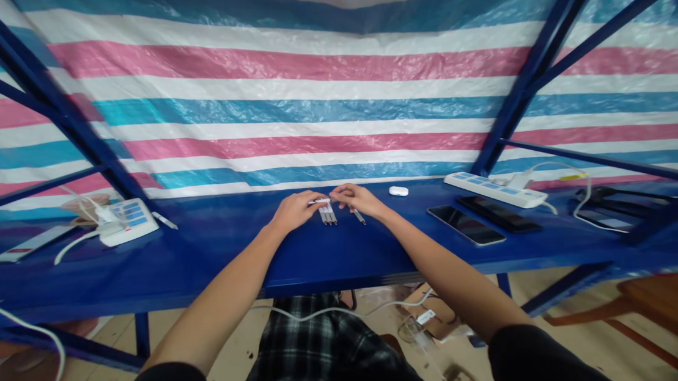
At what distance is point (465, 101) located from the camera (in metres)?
0.586

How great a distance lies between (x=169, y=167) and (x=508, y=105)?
1.019 m

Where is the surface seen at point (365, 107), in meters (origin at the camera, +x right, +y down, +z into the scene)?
(0.077, -0.323, 0.570)

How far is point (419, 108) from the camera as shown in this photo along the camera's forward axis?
59.6cm

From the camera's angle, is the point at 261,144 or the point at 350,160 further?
the point at 350,160

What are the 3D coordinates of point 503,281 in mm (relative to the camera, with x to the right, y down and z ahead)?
(558, 414, 732)

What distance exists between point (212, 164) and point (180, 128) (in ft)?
0.498

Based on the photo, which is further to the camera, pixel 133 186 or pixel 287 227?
pixel 133 186

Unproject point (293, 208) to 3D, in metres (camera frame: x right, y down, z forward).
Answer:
(-0.093, 0.048, 0.386)

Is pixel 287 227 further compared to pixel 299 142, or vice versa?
pixel 299 142

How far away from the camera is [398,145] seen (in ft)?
2.224

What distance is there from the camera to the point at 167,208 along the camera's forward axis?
0.600m

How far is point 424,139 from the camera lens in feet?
2.201

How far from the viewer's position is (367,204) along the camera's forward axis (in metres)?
0.402

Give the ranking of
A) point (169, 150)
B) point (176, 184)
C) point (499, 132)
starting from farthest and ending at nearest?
1. point (499, 132)
2. point (176, 184)
3. point (169, 150)

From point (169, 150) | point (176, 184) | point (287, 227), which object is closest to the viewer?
point (287, 227)

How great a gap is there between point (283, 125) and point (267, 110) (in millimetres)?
63

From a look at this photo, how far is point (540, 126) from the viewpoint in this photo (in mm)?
670

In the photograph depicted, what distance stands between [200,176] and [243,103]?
1.116 feet

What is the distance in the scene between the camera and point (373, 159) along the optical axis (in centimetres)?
68.9

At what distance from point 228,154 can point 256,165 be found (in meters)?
0.087

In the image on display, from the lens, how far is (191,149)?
0.523 metres

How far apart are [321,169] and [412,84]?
16.11 inches
